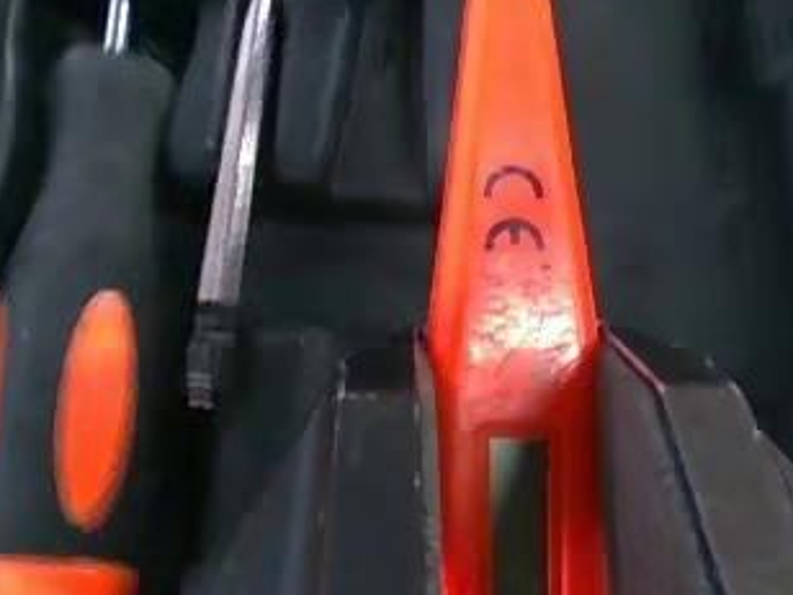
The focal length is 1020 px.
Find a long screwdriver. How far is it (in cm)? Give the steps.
Location: (511, 318)
Endpoints: (430, 304), (592, 301)
Span in the image = sqrt((592 - 430)**2 + (304 - 301)**2) = 162 px
Actual span ~ 1.5 cm
Distance from the camera = focal length * actual span / span in the image = 1020 * 1.5 / 162 = 9.4 cm
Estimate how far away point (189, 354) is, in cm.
13.5
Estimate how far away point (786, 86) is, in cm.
14.9
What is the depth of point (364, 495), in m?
0.069
